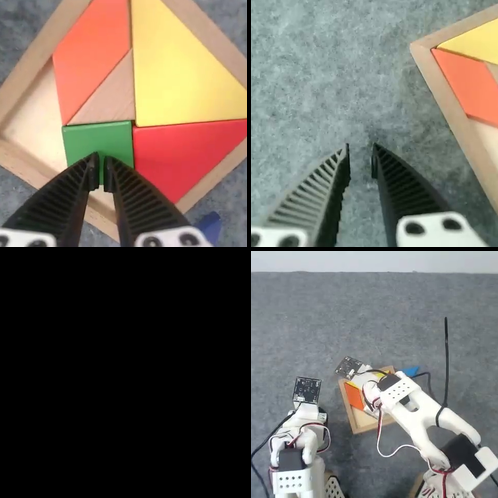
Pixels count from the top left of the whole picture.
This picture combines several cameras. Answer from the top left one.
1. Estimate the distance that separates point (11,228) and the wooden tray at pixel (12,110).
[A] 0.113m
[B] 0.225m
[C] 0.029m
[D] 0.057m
[D] 0.057m
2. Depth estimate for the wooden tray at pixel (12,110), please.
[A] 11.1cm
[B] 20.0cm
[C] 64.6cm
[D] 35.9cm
[A] 11.1cm
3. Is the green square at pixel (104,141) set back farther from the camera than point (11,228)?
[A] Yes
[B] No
[A] Yes
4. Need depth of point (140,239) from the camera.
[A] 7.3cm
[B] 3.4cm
[A] 7.3cm
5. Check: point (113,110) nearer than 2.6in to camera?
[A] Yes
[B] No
[B] No
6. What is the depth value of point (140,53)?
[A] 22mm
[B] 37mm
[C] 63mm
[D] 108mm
[D] 108mm
